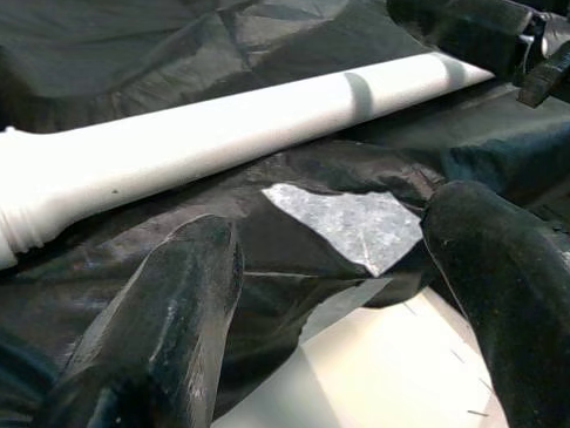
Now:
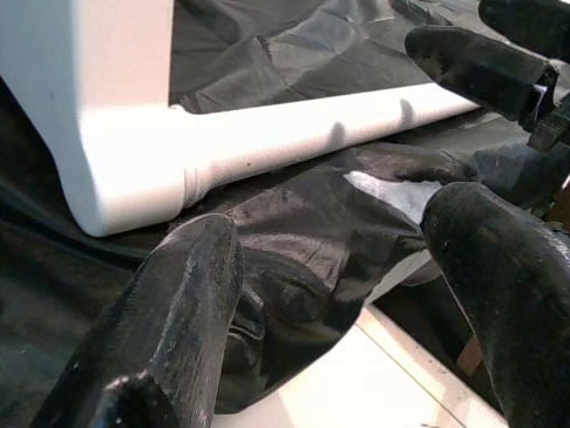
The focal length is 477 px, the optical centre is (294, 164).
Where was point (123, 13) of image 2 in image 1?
out of view
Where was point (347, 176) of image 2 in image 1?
[268, 191]
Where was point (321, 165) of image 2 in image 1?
[238, 177]
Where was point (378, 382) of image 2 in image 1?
[423, 358]
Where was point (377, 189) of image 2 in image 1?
[303, 207]
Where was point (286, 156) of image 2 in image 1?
[178, 174]
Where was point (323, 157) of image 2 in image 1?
[243, 166]
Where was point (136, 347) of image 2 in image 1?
on the gripper
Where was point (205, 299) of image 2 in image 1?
on the gripper
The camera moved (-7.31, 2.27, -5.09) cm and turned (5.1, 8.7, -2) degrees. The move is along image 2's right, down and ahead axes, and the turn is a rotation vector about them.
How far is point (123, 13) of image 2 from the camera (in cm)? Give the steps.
Match in image 1: out of view, so can't triangulate
Depth by eye: about 15.1 cm
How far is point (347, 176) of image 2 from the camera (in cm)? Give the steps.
Match in image 1: (268, 191)
Lens distortion: small
Corrected for the turn = (268, 191) rotated by (-5.1, -8.7, 2) degrees = (192, 233)
Parallax in x = 192 - 347 = -155 px
Pixels from centre = 192 - 294 = -102 px
Depth = (focal length * move right - pixels from centre * move ahead) / parallax = (477 * (-7.31) - (-102) * (-5.09)) / (-155) = (-3486.87 - 519.18) / (-155) = -4006.05 / (-155) = 25.8 cm
